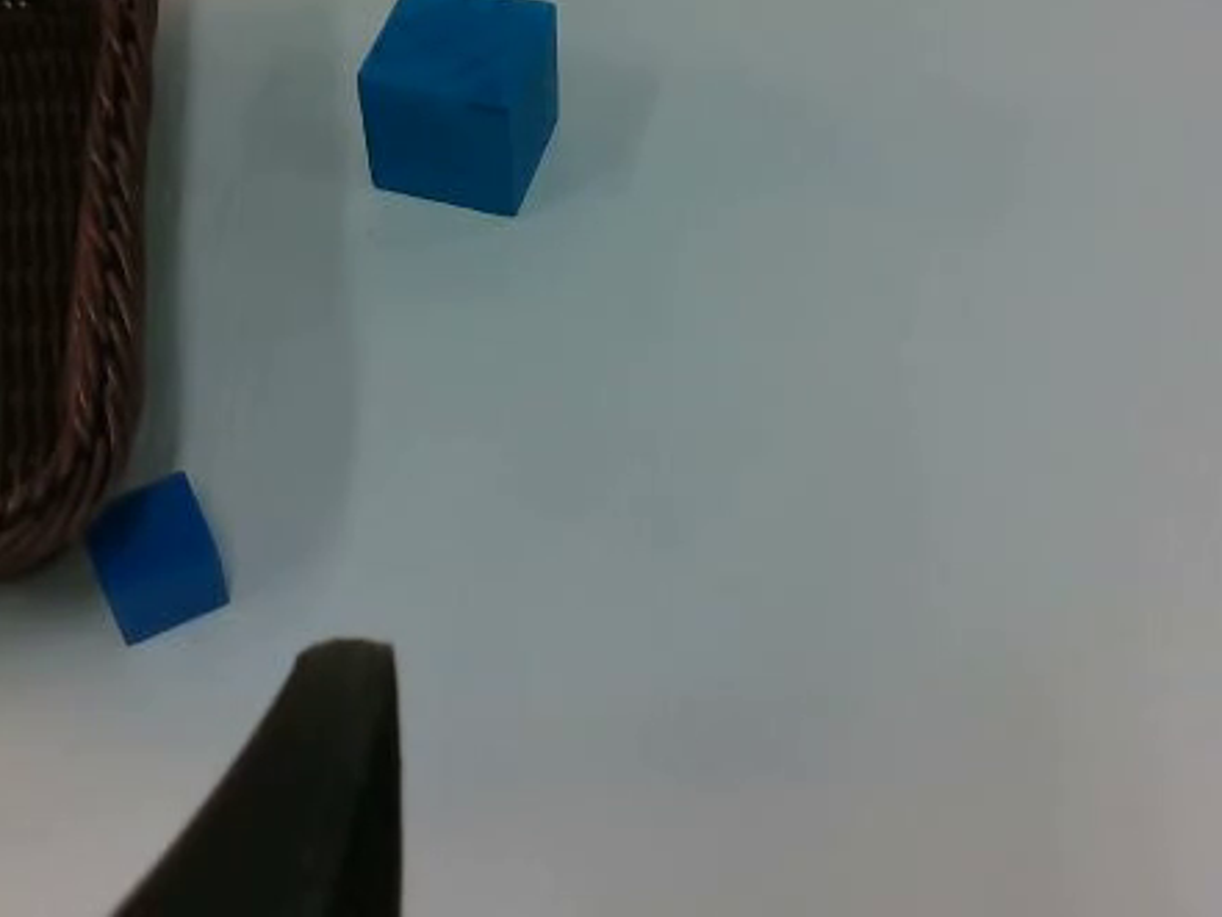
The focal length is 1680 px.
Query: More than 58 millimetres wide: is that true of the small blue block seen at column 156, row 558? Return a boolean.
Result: False
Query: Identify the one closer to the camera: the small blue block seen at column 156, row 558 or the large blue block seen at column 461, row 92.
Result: The small blue block.
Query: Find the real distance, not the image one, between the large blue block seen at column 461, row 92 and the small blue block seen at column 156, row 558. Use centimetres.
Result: 16.4 centimetres.
